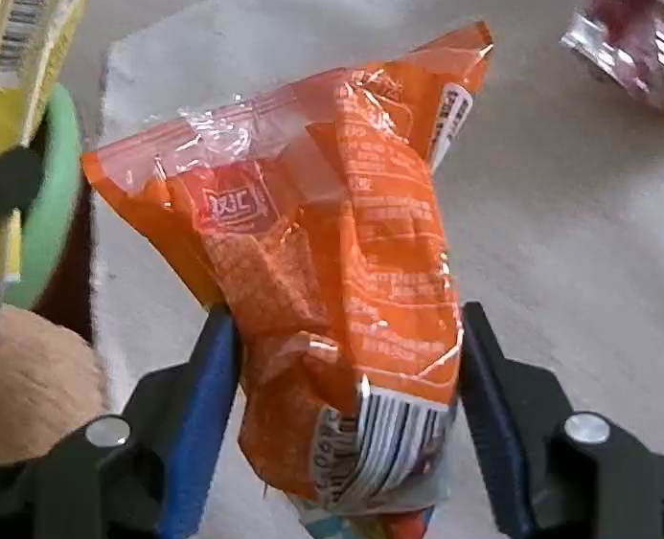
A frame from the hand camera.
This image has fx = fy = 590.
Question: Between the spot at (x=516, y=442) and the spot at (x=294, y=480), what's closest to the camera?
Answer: the spot at (x=516, y=442)

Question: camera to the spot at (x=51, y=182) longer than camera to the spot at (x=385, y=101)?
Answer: yes

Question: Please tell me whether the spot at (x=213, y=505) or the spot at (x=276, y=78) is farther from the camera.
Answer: the spot at (x=276, y=78)

